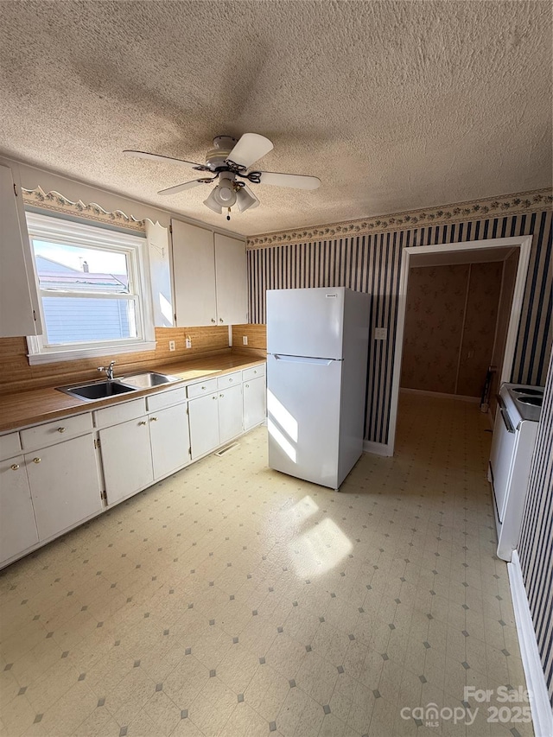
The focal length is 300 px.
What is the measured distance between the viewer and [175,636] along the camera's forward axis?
4.75 ft

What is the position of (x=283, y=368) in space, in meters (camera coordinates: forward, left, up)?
(2.64, -0.06, 0.00)

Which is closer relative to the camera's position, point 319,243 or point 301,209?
point 301,209

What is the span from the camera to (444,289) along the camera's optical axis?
4.95 meters

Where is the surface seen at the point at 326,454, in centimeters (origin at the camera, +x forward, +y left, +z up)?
(255, -42, -73)

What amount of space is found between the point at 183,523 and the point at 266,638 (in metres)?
1.01

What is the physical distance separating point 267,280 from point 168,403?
1969 mm

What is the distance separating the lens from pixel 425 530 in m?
2.14

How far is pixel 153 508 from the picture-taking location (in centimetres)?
235

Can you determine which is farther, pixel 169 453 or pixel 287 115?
pixel 169 453

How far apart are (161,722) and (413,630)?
3.83 feet

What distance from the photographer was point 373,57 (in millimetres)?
1080

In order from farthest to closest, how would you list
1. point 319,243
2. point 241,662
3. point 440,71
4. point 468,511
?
1. point 319,243
2. point 468,511
3. point 241,662
4. point 440,71

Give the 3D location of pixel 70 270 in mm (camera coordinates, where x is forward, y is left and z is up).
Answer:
(2498, 1724, 824)

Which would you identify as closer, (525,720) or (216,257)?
(525,720)

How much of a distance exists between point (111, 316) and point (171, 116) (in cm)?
191

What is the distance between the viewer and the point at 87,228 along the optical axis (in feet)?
8.25

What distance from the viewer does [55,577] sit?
69.1 inches

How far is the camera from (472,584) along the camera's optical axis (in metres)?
1.72

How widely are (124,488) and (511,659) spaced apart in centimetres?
248

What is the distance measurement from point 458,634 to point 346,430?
1.43 meters

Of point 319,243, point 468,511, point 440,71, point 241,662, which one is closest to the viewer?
point 440,71

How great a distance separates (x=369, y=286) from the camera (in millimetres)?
3039
